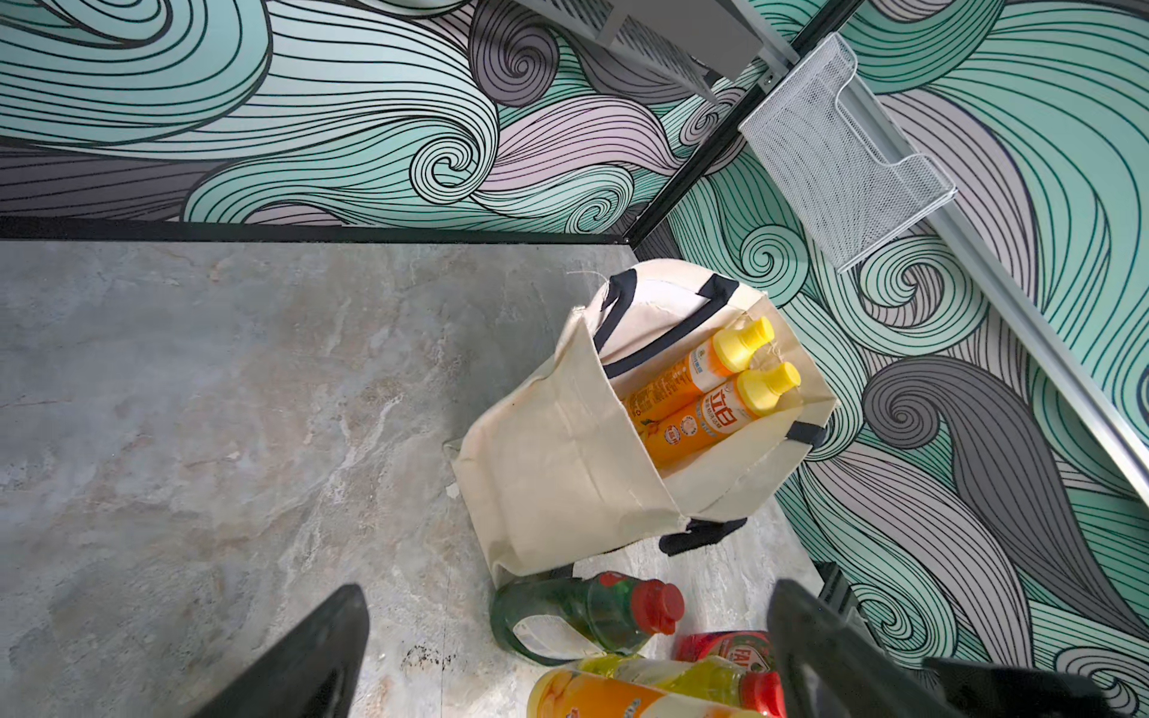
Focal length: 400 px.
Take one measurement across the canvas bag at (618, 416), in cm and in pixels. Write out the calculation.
True span ≈ 41.0 cm
Edge pixels: (457, 476), (803, 349)
Span in pixels = sqrt((803 - 457)^2 + (476 - 349)^2) = 369 px
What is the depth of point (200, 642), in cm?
28.1
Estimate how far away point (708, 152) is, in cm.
77.4
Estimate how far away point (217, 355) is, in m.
0.364
